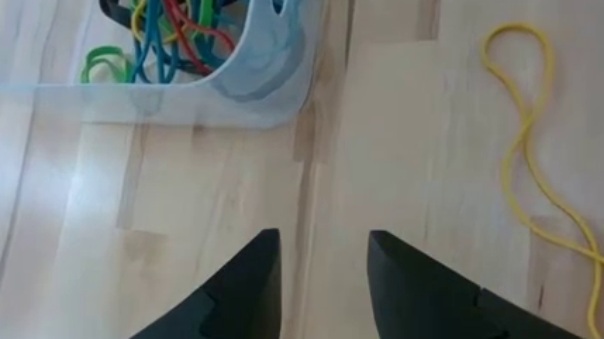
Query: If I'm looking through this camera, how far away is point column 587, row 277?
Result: ~180 millimetres.
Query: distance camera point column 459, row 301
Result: ~71 millimetres.
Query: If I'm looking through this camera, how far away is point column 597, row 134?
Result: ~189 millimetres.
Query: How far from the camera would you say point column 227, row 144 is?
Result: ~251 millimetres.
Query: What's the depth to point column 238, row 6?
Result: ~260 millimetres.
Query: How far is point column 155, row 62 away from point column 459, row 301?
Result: ~244 millimetres.
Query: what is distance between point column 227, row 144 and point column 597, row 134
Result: ~173 millimetres.
